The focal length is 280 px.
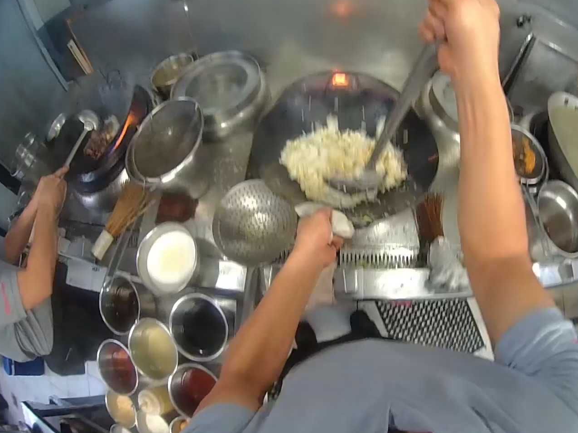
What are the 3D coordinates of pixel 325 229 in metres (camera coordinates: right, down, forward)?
(0.056, 0.020, 0.431)

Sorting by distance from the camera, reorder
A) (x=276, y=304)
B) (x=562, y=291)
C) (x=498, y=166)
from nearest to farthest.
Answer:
(x=498, y=166) < (x=276, y=304) < (x=562, y=291)

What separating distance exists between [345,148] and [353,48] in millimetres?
590

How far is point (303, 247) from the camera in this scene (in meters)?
0.412

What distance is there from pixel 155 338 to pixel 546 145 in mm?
1415

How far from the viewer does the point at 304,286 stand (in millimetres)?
408

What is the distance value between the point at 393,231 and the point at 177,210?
0.644m

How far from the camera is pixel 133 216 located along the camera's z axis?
2.645 feet

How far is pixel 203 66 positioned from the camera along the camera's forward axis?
0.903 metres

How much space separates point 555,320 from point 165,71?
129.8 centimetres

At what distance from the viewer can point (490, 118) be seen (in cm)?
20.2

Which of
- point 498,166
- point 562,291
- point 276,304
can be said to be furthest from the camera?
point 562,291

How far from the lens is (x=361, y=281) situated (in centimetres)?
66.7

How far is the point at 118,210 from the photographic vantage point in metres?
0.799

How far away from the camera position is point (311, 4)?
833 mm

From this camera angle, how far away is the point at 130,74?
0.840 metres

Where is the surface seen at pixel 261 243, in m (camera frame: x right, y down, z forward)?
(-0.076, 0.074, 0.768)

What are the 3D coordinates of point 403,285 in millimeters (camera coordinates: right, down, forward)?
(283, 180, 647)

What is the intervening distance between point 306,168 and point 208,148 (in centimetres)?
40.0

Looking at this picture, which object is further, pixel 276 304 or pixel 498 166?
pixel 276 304

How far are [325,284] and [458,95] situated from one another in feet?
1.755
